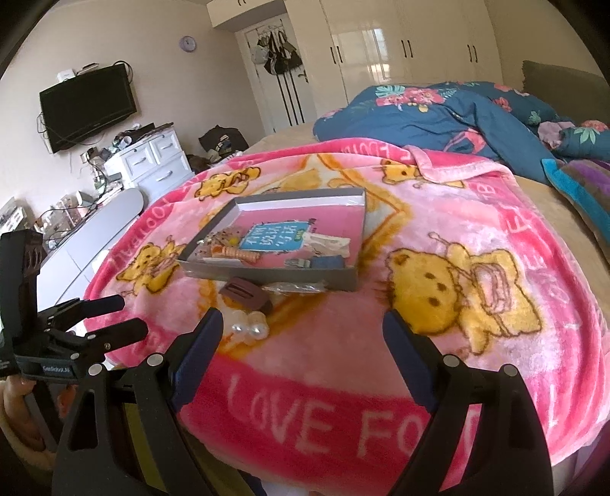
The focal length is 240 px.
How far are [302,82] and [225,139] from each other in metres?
1.540

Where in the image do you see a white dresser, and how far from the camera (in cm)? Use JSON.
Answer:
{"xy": [153, 160], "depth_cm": 128.1}

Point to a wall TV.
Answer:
[88, 103]

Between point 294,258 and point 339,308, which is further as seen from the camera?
point 294,258

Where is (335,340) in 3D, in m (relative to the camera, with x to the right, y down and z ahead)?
(0.034, 0.095, 0.235)

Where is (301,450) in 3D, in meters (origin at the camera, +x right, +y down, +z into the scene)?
(-0.001, 0.178, 0.152)

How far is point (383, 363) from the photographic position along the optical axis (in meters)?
0.199

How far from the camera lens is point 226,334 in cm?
27.1

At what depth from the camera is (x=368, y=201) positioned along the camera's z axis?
45.5 cm

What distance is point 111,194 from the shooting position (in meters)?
1.059

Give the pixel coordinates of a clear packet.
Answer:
[297,287]

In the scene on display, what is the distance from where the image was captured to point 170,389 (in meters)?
0.061

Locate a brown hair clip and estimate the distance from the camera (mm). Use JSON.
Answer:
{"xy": [246, 293], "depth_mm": 300}

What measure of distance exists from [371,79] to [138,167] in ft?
7.969

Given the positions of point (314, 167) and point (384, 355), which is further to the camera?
point (314, 167)

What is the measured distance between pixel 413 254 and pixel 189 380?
12.40 inches

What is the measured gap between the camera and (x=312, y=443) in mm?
154

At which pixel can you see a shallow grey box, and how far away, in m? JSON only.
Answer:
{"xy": [275, 273], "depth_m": 0.304}

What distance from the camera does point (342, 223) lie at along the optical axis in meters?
0.415

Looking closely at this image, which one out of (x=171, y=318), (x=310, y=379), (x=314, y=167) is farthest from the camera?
(x=314, y=167)

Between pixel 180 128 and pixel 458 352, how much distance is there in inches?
97.71

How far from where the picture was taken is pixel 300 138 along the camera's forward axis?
1.182m
